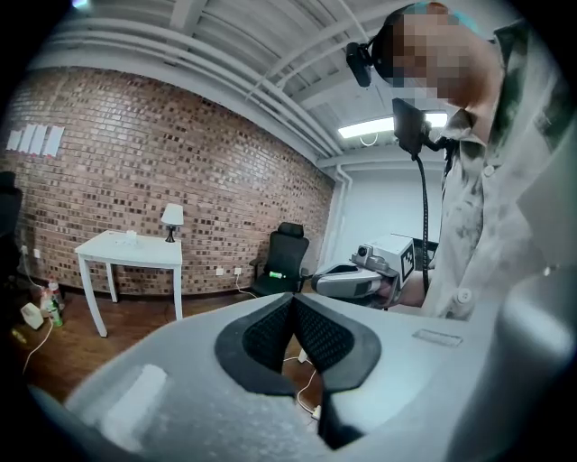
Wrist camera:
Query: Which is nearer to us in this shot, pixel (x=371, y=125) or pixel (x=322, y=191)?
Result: pixel (x=371, y=125)
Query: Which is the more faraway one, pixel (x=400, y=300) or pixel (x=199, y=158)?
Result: pixel (x=199, y=158)
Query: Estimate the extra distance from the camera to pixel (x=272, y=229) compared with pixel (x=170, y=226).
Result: approximately 894 mm
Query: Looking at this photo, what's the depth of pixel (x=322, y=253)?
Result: approximately 2988 mm
